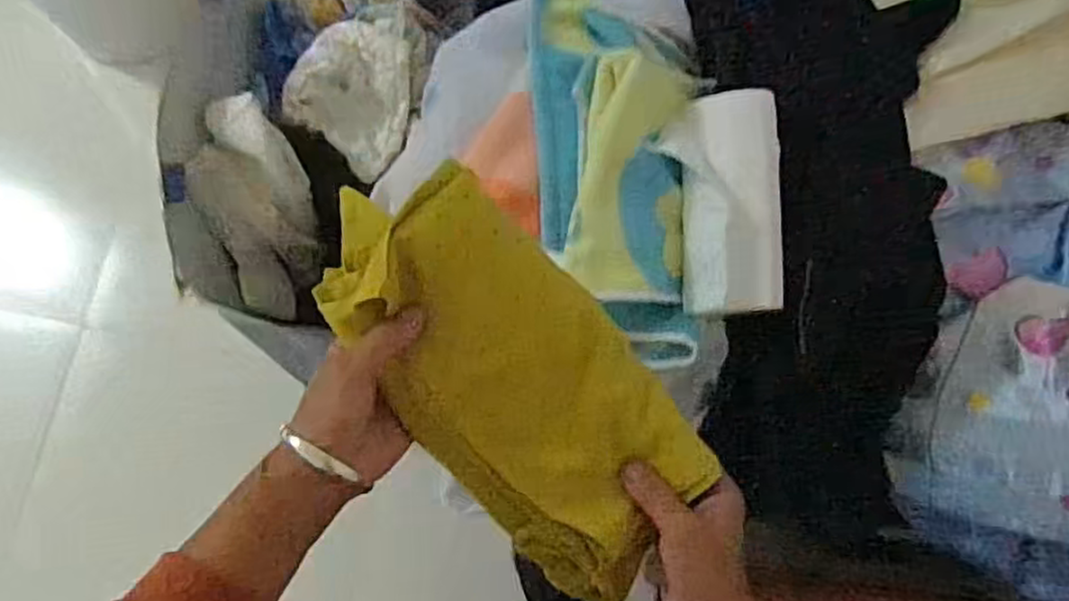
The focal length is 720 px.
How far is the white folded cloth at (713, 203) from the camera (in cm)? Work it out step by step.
Opposite edges: (715, 93), (737, 316)
Physical size ≈ 17.8 cm
Size in pixels = √((737 − 715)² + (316 − 93)²) = 224 px
Depth = focal length × physical size / size in pixels = 720 × 17.8 / 224 = 57.2 cm
